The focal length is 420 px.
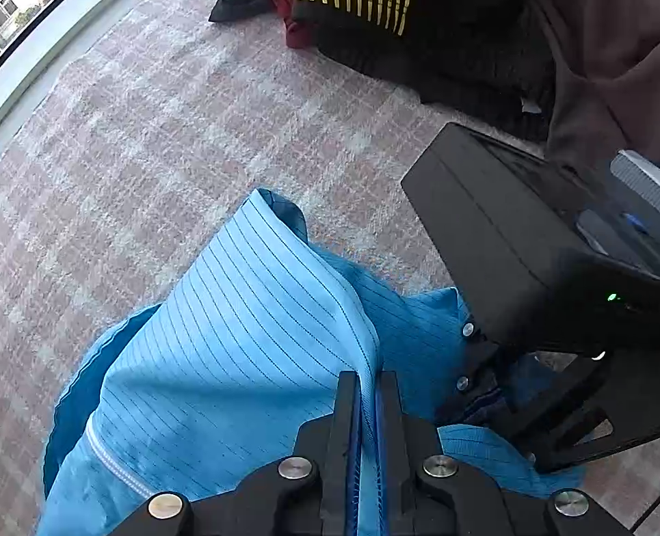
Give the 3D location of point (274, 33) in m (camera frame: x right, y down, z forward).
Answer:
(-0.044, -0.173, 0.278)

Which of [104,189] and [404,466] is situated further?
[104,189]

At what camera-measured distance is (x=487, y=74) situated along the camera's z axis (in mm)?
235

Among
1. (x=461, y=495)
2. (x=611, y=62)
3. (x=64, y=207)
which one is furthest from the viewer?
(x=64, y=207)

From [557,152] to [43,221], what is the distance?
355mm

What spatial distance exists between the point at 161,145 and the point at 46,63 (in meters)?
0.167

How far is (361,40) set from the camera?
0.234 m

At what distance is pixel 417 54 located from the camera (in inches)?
9.28

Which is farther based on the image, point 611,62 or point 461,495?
point 611,62

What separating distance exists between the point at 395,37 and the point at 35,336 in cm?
31.0

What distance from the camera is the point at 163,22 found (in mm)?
282

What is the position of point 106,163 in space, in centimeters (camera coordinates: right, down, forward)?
(-15.9, -7.2, 26.1)

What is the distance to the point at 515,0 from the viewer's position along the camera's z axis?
21.0cm

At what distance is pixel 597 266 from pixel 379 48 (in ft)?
0.676

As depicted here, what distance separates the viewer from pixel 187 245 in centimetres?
25.1

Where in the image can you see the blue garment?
[210,357]

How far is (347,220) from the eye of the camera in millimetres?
253

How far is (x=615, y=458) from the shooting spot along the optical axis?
0.721 feet
